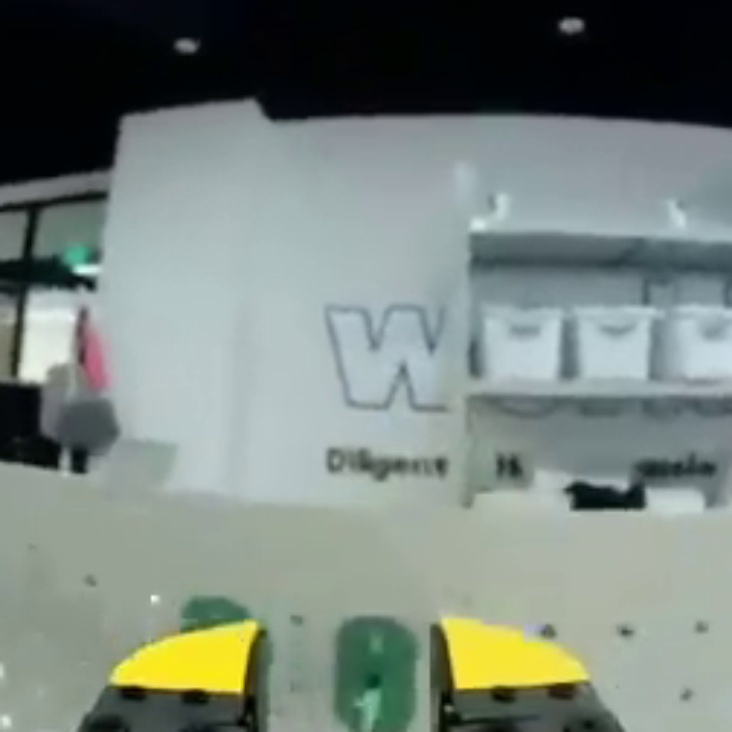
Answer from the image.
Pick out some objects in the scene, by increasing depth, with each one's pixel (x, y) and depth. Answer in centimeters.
1. white storage bin: [611, 341], 197.4 cm
2. white storage bin: [515, 344], 202.9 cm

